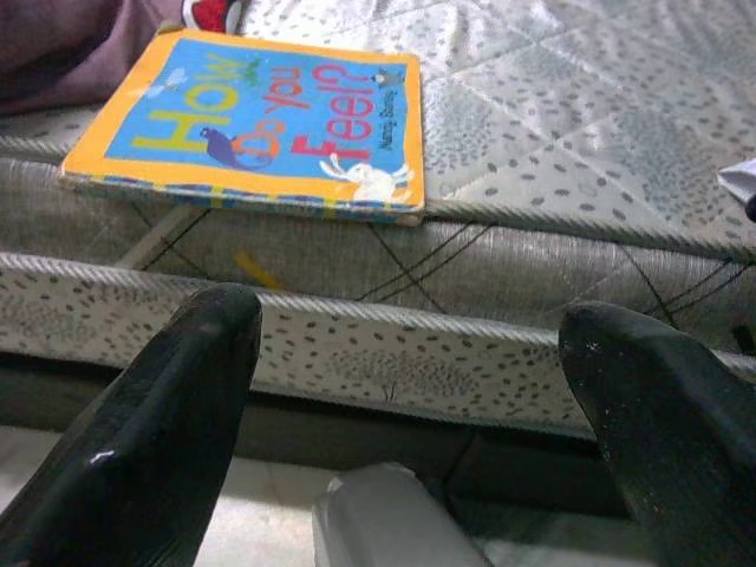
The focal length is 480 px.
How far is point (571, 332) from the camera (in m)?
0.10
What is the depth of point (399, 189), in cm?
25.5
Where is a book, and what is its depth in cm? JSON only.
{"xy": [254, 124], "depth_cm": 28.1}
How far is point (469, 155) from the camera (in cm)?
29.4
